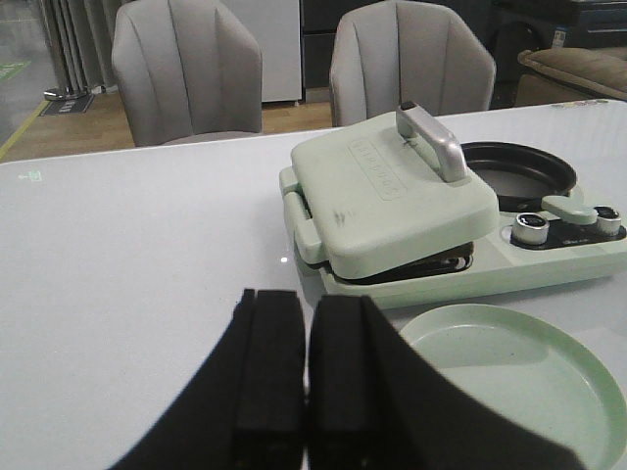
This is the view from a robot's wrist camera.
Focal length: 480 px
What's the distance from my viewpoint to the point at (174, 44)?
[A] 247 cm
[B] 164 cm
B
At what distance from the camera does the point at (137, 372) appear?
[A] 20 cm
[B] 43 cm
[C] 95 cm
B
Distance of the point at (440, 70) from the lens?
[A] 141 cm
[B] 303 cm
A
What's the depth to the point at (583, 112)?
[A] 223 cm
[B] 102 cm
B
Distance of the point at (557, 238) from camera < 25 cm?
[A] No
[B] Yes
A
Depth-wise, which is further back, the point at (282, 147) or the point at (410, 442)?
[A] the point at (282, 147)
[B] the point at (410, 442)
A
